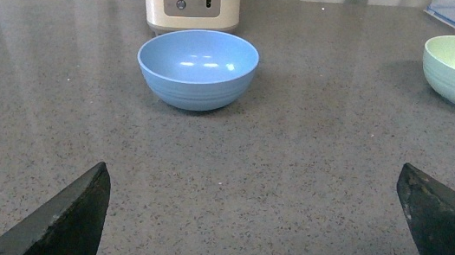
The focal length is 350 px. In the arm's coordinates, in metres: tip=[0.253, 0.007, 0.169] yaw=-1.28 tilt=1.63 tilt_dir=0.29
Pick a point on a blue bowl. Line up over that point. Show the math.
Blue bowl: at (198, 69)
Where the gripper would land: below the image
Error right in the image ≈ -0.029 m
Error up in the image ≈ 0.355 m
Image right, in the arm's axes = (cos(yaw), sin(yaw)) = (cos(-1.28), sin(-1.28)) = (0.287, -0.958)
Image up, in the arm's axes = (-sin(yaw), cos(yaw)) = (0.958, 0.287)
Move = error right · image right + error up · image up = -0.029 · (0.287, -0.958) + 0.355 · (0.958, 0.287) = (0.332, 0.130) m
New position = tip + move = (0.253, 0.007) + (0.332, 0.130) = (0.585, 0.137) m
Length of the move = √(0.332² + 0.130²) = 0.357 m
Already lined up (within 0.02 m)? 0.357 ≥ 0.02, so no
